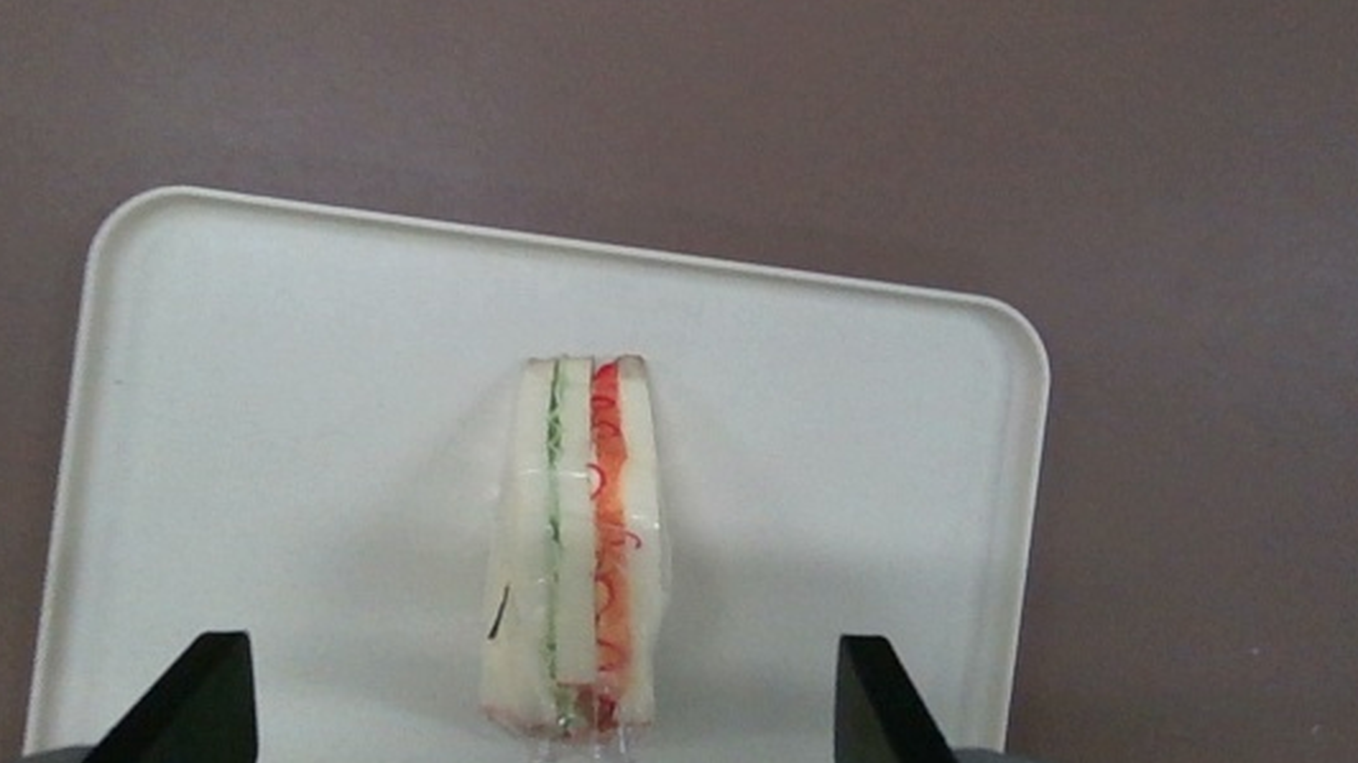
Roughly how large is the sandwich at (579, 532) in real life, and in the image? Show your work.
Real span: about 13.7 cm
Edge pixels: (562, 735), (594, 358)
Span in the image = sqrt((594 - 562)^2 + (735 - 358)^2) = 378 px
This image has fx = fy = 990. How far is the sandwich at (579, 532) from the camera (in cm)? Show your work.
Distance = focal length * real span / span in the image = 990 * 13.7 / 378 = 35.9 cm
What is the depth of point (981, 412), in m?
0.412
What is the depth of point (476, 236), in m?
0.390
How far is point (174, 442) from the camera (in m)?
0.376
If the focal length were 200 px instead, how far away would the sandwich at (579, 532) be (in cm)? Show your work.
Distance = focal length * real span / span in the image = 200 * 13.7 / 378 = 7.2 cm
